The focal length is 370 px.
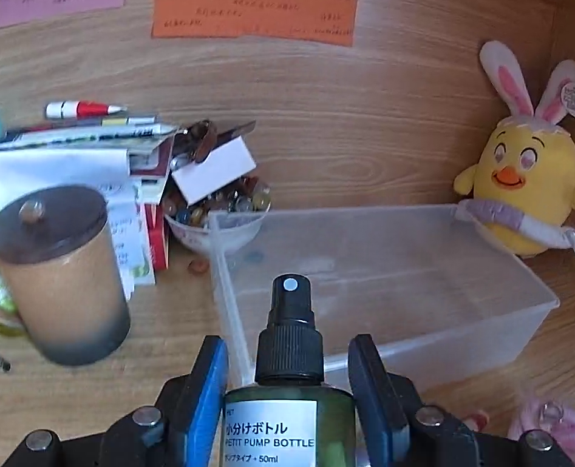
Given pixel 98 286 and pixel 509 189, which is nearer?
pixel 98 286

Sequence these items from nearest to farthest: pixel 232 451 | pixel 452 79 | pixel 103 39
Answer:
1. pixel 232 451
2. pixel 103 39
3. pixel 452 79

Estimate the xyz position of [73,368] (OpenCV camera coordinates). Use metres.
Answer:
(-0.165, 0.101, 0.238)

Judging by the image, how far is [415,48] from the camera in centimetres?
38.2

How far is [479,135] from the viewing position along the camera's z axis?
46.7 centimetres

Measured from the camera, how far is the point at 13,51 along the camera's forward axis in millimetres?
269

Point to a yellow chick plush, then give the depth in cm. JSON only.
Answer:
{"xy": [527, 187], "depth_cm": 36.5}

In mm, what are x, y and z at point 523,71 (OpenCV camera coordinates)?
(334, -237, 418)

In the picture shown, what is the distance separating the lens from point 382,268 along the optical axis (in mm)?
375

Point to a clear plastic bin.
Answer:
(521, 312)

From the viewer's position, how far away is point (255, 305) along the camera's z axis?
12.58 inches

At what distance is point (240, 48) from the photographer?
34.4 cm

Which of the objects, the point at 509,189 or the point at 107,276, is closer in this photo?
the point at 107,276

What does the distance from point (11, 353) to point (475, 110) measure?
1.940 ft

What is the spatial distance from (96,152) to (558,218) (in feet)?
1.529

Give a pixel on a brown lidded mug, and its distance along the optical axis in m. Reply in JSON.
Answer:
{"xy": [59, 272], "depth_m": 0.195}

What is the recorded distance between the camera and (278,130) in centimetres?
40.0

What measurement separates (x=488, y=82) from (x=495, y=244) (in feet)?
0.829

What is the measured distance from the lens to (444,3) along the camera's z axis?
354 mm

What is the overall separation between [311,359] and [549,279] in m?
0.438
